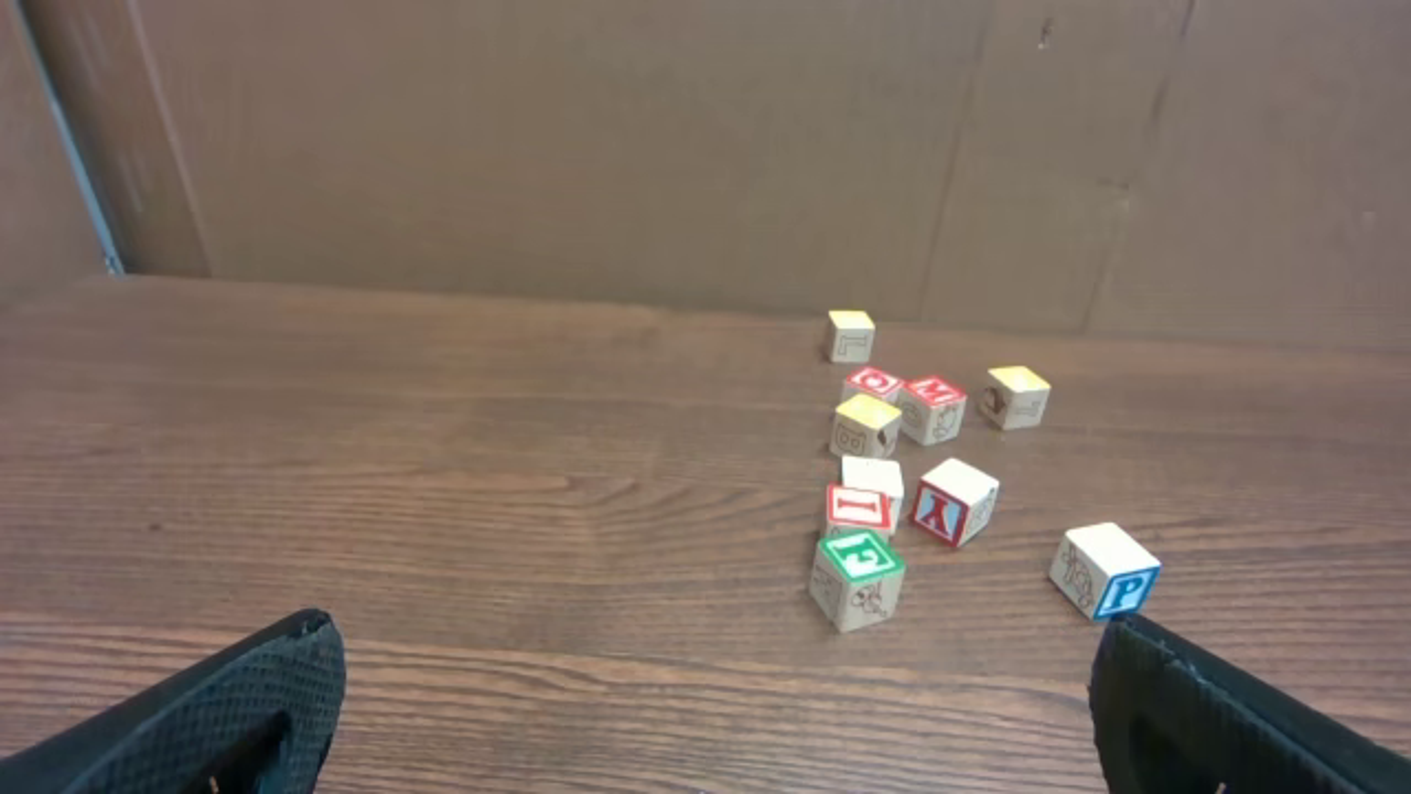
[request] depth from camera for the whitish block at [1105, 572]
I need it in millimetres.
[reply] Estimated at 319 millimetres.
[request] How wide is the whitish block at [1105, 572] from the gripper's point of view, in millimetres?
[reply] It measures about 44 millimetres.
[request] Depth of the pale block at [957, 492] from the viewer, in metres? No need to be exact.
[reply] The depth is 0.36 metres.
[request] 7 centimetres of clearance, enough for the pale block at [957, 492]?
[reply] yep
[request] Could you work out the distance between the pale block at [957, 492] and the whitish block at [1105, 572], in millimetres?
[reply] roughly 74 millimetres
